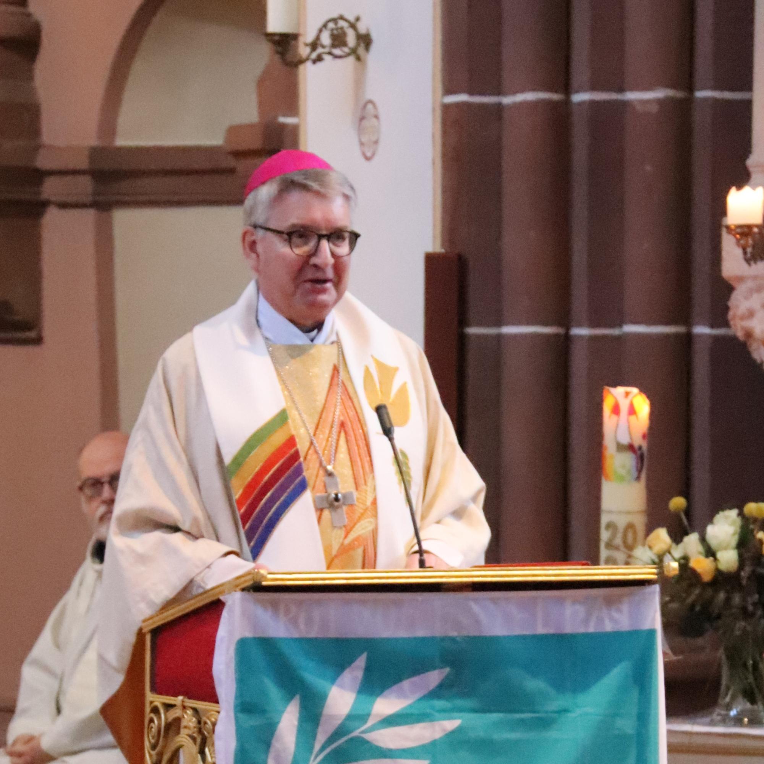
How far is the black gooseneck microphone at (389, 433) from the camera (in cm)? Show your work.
Opposite edges: (380, 404), (425, 566)
Real span parallel to the image plane ~ 29.1 cm
Apparent span = sqrt((425 - 380)**2 + (566 - 404)**2) = 168 px
Focal length ~ 3040 px
Depth = focal length * real span / apparent span = 3040 * 29.1 / 168 = 526.6 cm
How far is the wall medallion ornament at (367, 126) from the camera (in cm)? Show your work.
Opposite edges: (369, 99), (369, 160)
Real span parallel to the image plane ~ 19.8 cm
Apparent span = 160 - 99 = 61 px
Depth = focal length * real span / apparent span = 3040 * 19.8 / 61 = 986.8 cm
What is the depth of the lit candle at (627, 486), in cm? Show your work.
Opposite edges: (626, 387), (623, 565)
Real span parallel to the image plane ~ 37.6 cm
Apparent span = sqrt((626 - 623)**2 + (565 - 387)**2) = 178 px
Depth = focal length * real span / apparent span = 3040 * 37.6 / 178 = 642.2 cm
